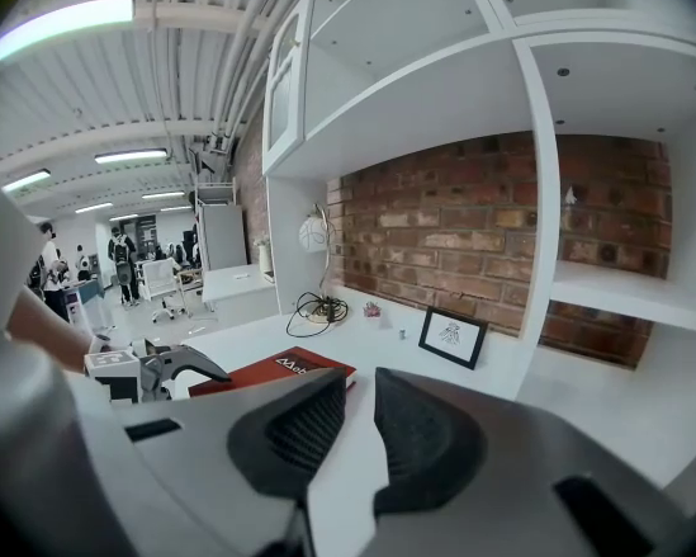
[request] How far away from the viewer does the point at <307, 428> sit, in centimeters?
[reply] ~7.5 centimeters
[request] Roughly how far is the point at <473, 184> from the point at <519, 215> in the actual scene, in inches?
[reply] ~5.2 inches
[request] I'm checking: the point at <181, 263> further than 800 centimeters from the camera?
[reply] no
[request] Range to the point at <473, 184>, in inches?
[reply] ~15.2 inches
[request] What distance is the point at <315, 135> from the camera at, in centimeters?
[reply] ~34.5 centimeters
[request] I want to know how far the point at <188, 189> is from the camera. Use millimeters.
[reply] ~3326 millimeters
